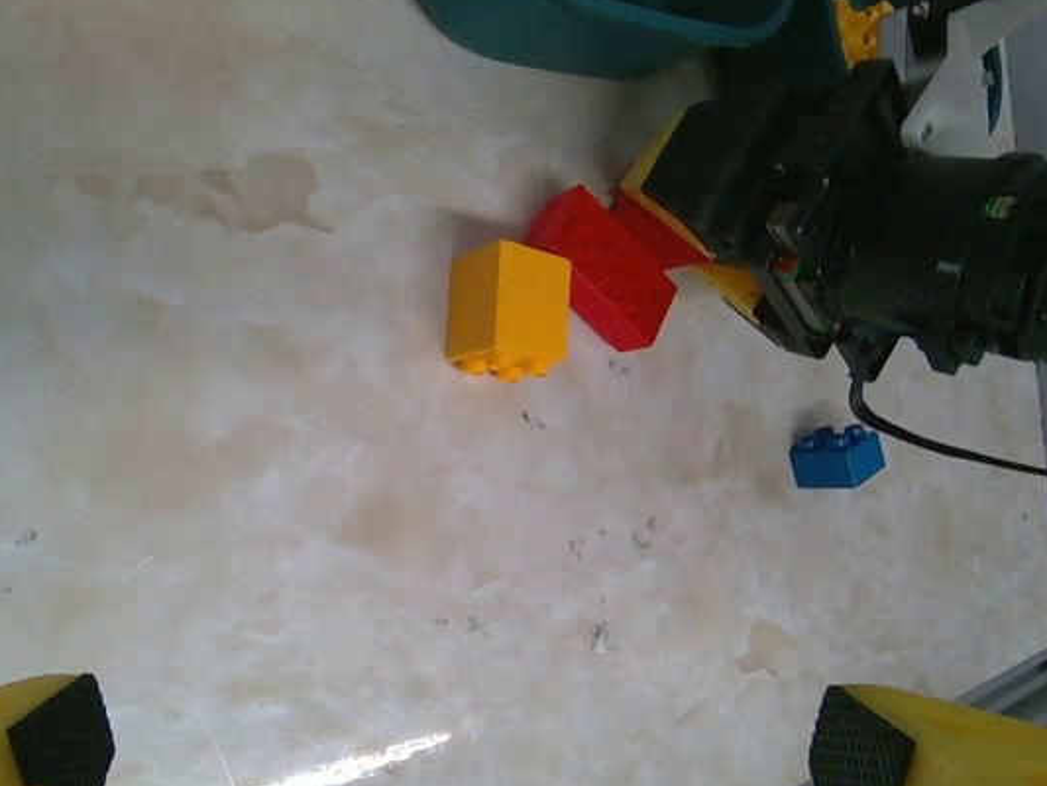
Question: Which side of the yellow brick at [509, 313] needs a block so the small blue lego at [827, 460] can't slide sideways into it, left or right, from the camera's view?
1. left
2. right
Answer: 2

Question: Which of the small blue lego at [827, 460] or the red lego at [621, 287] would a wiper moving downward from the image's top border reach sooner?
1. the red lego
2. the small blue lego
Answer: 1

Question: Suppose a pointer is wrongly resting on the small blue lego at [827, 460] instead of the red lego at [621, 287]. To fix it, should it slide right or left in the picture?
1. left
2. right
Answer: 1

